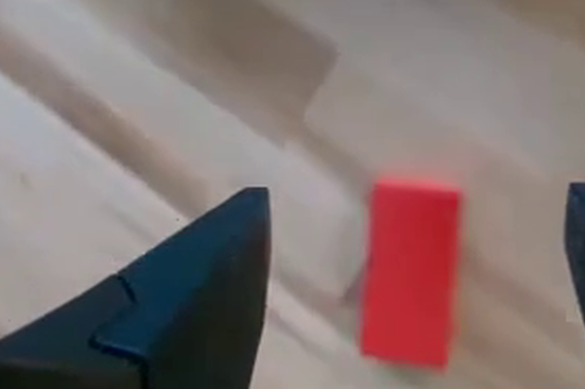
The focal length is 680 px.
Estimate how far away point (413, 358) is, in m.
0.228
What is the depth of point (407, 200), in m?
0.231
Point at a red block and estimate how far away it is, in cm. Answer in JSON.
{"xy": [415, 207], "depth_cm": 23.0}
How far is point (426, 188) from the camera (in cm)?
23.0
